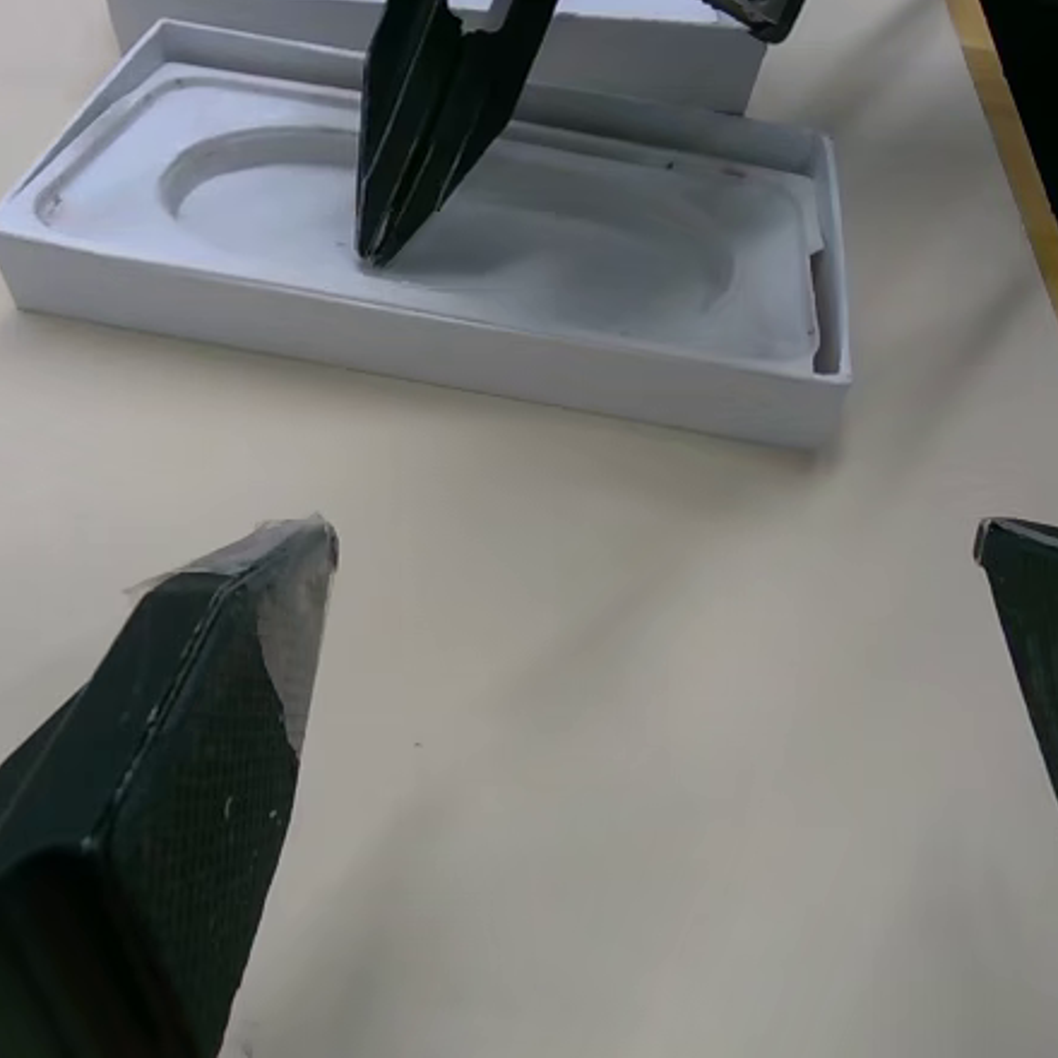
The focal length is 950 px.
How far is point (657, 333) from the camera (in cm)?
20.5
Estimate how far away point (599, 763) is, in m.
0.149
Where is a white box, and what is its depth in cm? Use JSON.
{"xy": [92, 246], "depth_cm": 19.0}
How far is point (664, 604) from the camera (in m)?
0.170
